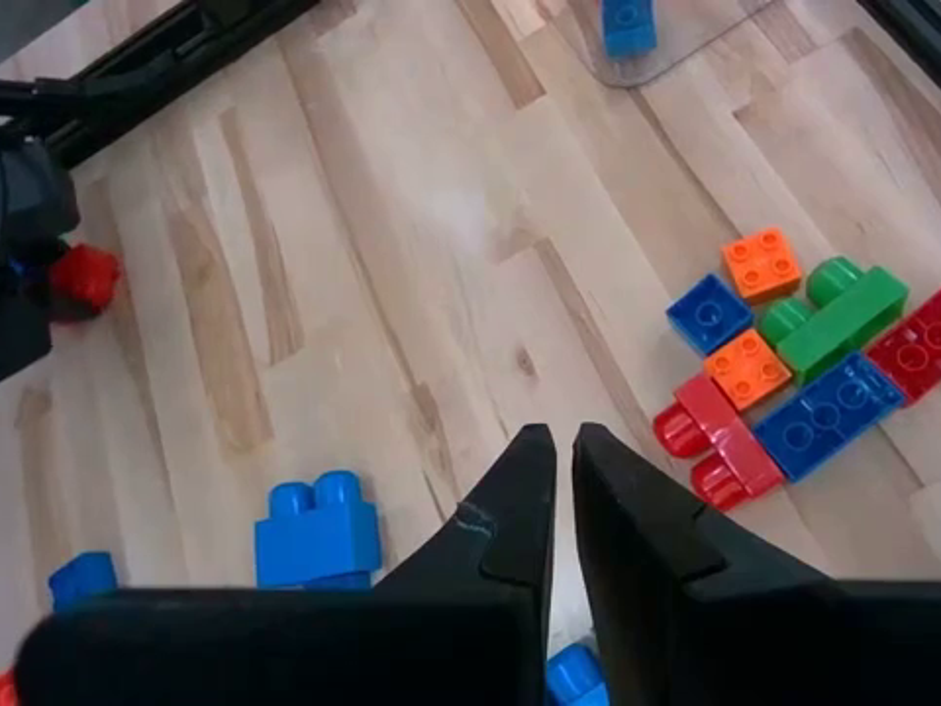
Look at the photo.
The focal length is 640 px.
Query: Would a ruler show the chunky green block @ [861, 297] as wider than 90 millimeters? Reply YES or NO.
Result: NO
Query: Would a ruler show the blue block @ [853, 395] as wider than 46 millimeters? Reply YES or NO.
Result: NO
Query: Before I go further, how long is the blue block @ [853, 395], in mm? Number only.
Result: 63
